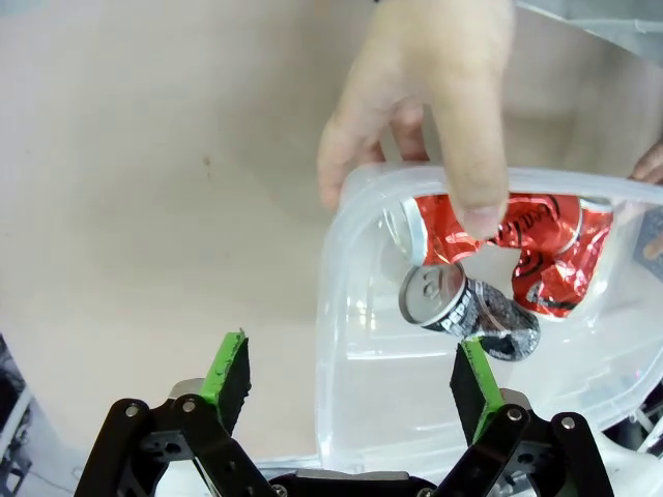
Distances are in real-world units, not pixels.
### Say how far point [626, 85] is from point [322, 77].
38.3 cm.

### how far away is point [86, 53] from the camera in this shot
24.8 cm.

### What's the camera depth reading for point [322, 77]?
29.6 cm.

